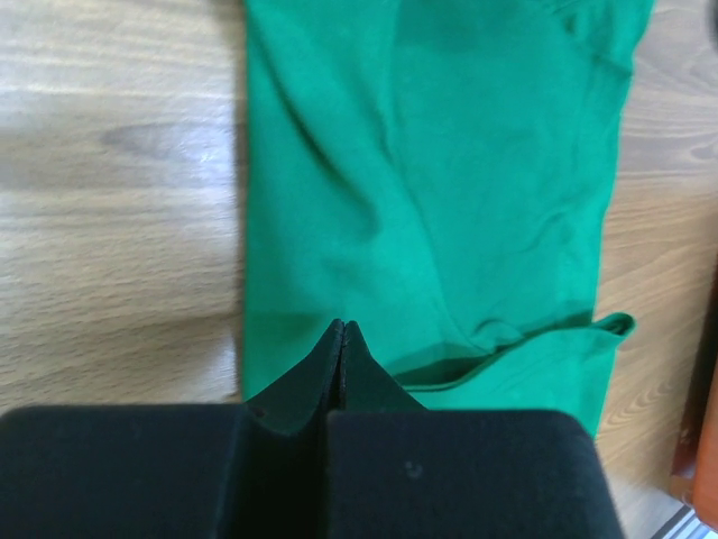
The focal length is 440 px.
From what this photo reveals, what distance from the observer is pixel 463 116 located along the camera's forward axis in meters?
0.193

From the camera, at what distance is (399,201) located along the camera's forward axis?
0.547 feet

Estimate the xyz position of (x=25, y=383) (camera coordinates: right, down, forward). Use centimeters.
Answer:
(-9.8, 3.2, 12.6)

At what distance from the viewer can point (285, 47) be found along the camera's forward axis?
0.139 meters

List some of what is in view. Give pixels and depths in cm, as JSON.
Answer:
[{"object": "cloth", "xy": [449, 168], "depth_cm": 19.4}]

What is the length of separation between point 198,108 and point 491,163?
0.133 m

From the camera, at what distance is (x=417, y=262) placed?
6.97 inches

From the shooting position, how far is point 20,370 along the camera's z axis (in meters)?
0.125

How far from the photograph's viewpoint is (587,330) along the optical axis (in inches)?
9.80

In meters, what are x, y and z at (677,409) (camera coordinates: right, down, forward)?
(0.321, 0.137, 0.442)

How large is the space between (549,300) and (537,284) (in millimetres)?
15

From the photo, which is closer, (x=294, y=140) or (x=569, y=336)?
(x=294, y=140)

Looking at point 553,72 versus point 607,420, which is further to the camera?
point 607,420

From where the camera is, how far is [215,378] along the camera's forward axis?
0.521 ft

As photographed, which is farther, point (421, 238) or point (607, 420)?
point (607, 420)

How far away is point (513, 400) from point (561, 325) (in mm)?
61

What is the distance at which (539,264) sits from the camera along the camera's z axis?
0.794 feet

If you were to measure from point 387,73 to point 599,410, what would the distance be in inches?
10.07
